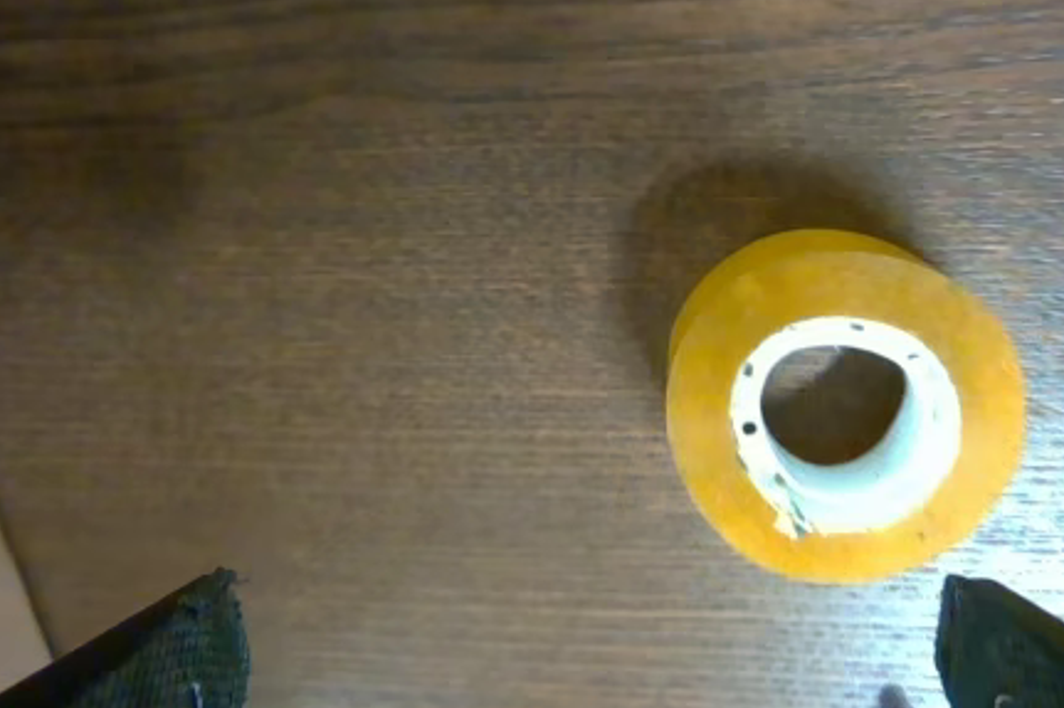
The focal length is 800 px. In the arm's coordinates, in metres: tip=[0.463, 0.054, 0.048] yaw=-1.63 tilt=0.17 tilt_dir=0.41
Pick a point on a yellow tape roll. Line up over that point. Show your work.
Yellow tape roll: pixel (850, 521)
Spot straight below the gripper: (624, 429)
Offset right in the image ~ 0.038 m
Offset up in the image ~ -0.008 m
Image right, in the arm's axes = (cos(yaw), sin(yaw)) = (cos(-1.63), sin(-1.63)) = (-0.059, -0.998)
Image up, in the arm's axes = (-sin(yaw), cos(yaw)) = (0.998, -0.059)
Move = offset right * image right + offset up * image up = 0.038 * (-0.059, -0.998) + (-0.008) * (0.998, -0.059) = (-0.010, -0.037) m
Goal = tip + move = (0.463, 0.054) + (-0.010, -0.037) = (0.453, 0.017) m
Distance to move = sqrt((-0.010)**2 + (-0.037)**2) = 0.038 m
Lined up before the move (within 0.02 m)? 0.038 >= 0.02, so no
